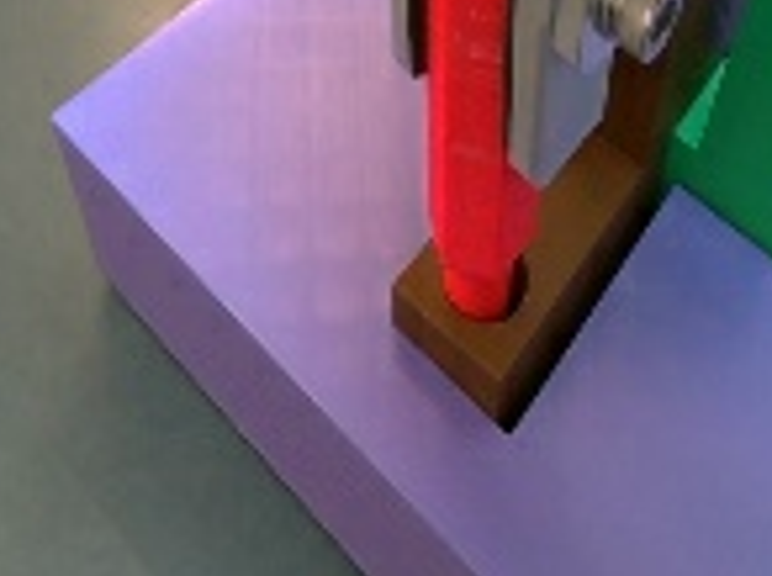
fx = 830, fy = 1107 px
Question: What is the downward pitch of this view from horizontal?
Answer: 55°.

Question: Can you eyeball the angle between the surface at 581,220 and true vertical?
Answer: 88°.

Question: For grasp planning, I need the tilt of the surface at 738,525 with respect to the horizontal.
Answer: 0°.

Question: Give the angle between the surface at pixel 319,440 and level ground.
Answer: 90°.

